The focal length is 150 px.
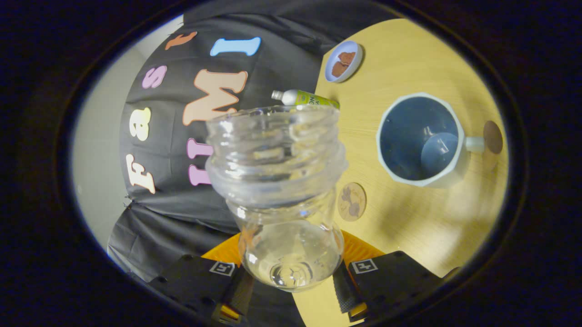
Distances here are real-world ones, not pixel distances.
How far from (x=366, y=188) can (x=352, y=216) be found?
76 millimetres

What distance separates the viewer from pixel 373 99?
0.838 ft

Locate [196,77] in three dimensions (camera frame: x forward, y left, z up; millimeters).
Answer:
(536, 556, 596)

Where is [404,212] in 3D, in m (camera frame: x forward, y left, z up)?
(0.160, -0.156, -0.070)

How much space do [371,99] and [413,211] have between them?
27.1 centimetres

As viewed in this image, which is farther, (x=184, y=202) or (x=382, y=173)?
(x=184, y=202)

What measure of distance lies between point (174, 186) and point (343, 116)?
1.033 m

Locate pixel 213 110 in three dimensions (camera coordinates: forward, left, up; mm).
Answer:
(638, 424, 357)

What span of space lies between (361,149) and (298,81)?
24.13 inches

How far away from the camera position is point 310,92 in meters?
0.687

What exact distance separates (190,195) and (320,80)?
1050 mm

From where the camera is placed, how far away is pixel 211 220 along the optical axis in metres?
0.845

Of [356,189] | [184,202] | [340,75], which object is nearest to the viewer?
[356,189]

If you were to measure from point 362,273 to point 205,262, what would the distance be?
0.091 metres

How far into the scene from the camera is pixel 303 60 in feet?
1.943

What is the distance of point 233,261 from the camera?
0.241 ft

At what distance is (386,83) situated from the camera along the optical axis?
21.1cm

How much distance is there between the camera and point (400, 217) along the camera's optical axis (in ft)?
0.543

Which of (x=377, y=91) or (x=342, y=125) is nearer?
(x=377, y=91)

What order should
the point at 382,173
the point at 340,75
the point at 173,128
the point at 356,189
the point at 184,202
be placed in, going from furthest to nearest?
the point at 184,202 → the point at 173,128 → the point at 340,75 → the point at 356,189 → the point at 382,173

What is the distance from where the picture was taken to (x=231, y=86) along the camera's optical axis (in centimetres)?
60.9

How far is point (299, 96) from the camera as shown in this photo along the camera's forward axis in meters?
0.340

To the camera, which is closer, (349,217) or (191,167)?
(349,217)
